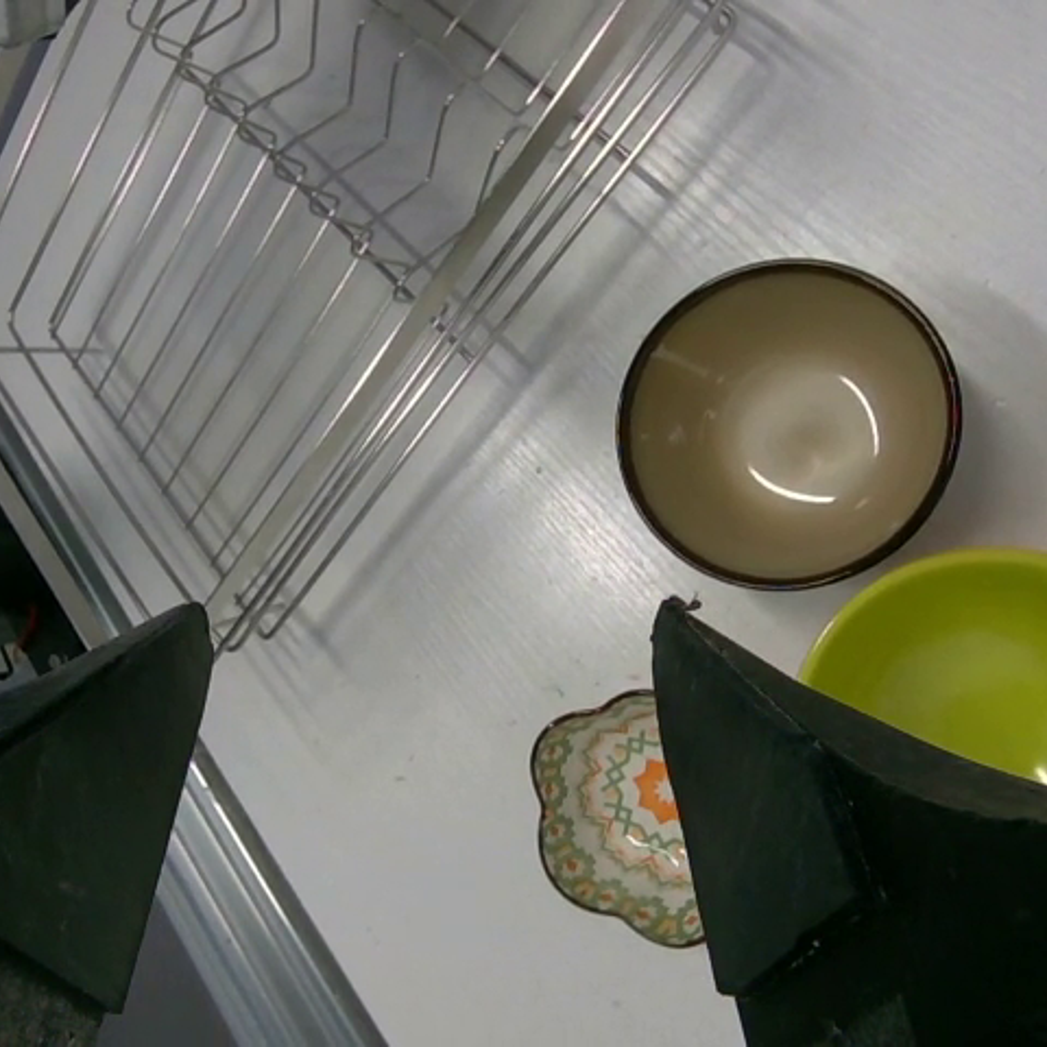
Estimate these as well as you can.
1. Sliding the camera sideways to centre the brown bowl at (792, 419), which way should it move, left or right?
right
2. To move the green bowl at (991, 653) away from the middle of the image, do I slide it left or right?
right
